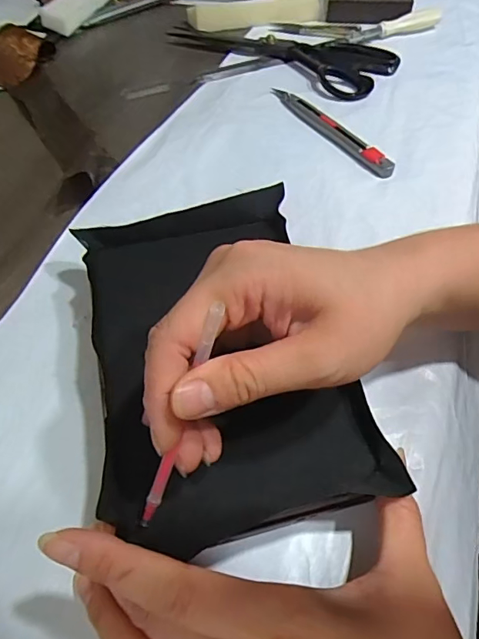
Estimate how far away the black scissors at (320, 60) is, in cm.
50.7
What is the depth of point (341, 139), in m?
0.424
